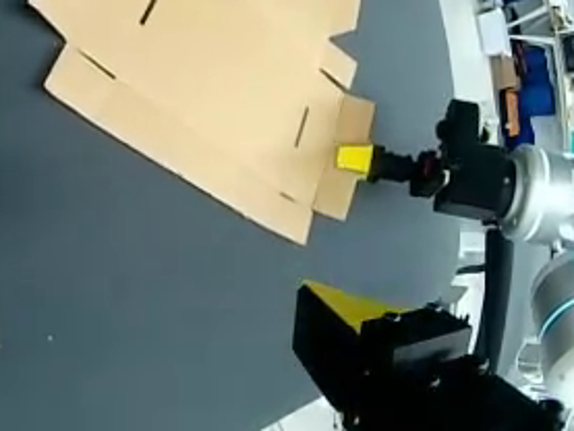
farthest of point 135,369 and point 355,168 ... point 355,168
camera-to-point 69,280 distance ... 262 mm
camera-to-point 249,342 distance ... 396 mm
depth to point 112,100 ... 271 mm
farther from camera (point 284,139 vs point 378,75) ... point 378,75
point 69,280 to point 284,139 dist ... 229 mm
